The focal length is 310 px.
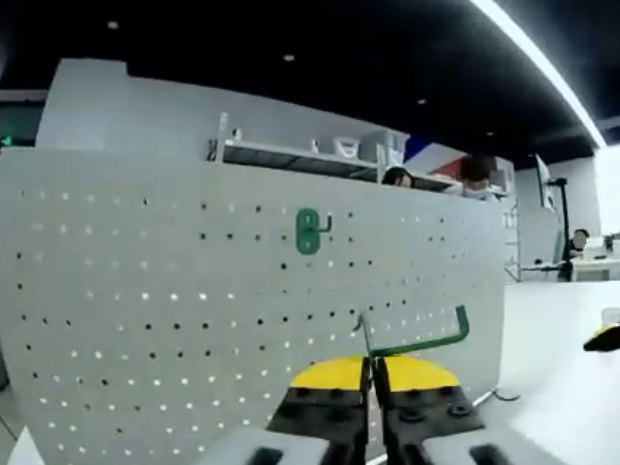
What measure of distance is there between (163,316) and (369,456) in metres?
0.305

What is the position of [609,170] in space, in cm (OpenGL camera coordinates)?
(513.5, 100.8, -340.3)

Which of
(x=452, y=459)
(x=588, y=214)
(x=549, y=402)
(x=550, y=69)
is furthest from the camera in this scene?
(x=588, y=214)

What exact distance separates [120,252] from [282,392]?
197 millimetres

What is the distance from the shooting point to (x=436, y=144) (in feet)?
13.260

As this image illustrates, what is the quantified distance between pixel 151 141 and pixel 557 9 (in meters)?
3.685

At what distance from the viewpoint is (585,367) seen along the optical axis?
0.421m

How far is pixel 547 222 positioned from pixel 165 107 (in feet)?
18.543

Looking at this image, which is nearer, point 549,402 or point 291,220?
point 291,220

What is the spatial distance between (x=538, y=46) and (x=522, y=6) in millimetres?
378

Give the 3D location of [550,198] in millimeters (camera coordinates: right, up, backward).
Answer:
(1762, 231, -1772)

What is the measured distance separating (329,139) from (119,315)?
290.8cm

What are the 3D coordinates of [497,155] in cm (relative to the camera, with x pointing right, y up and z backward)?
(315.2, 129.0, -442.4)

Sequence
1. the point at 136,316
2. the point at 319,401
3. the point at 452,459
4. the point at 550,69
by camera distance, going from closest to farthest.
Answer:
the point at 452,459 < the point at 319,401 < the point at 136,316 < the point at 550,69

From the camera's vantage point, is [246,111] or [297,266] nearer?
[297,266]

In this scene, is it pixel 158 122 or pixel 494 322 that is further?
pixel 158 122

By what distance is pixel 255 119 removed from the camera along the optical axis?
2874 mm

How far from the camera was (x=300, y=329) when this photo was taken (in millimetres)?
294

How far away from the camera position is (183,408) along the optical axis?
234mm

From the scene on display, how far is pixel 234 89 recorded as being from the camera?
2.805m

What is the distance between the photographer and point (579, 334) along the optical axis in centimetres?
61.2

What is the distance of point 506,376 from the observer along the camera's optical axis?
0.513 metres

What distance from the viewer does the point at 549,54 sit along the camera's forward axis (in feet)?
5.975
